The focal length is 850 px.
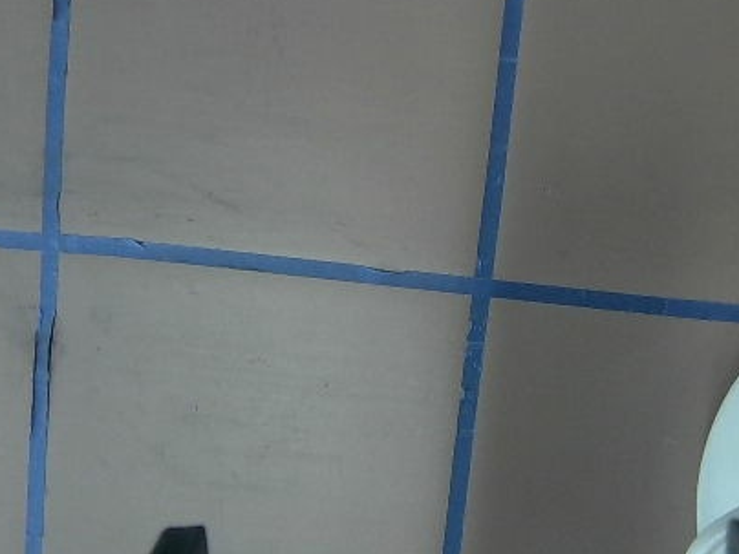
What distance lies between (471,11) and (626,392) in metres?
0.221

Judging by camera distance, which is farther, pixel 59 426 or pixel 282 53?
pixel 59 426

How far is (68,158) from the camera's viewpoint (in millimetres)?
471

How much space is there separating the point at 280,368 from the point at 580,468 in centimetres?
17.5

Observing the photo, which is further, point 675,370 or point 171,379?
point 171,379

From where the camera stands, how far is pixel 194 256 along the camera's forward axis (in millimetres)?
472

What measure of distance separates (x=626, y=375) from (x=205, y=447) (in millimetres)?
238

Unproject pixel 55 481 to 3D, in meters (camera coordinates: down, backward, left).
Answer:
(0.118, -0.502, 0.181)

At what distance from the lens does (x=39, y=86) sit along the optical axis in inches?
18.35

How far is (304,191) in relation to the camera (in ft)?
1.509

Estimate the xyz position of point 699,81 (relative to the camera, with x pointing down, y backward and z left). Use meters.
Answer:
(-0.102, -0.429, -0.171)

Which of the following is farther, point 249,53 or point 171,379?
point 171,379

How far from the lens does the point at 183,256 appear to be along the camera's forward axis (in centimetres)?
47.3

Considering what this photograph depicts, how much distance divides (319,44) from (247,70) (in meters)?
0.041

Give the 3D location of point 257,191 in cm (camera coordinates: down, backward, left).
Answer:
(-4.7, -46.3, 6.1)

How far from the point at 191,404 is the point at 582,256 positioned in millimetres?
233

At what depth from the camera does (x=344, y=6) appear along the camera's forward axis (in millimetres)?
442

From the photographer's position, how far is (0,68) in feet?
1.531

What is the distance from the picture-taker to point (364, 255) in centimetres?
46.2

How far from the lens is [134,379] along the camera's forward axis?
0.487 metres

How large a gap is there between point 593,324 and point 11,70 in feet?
1.138
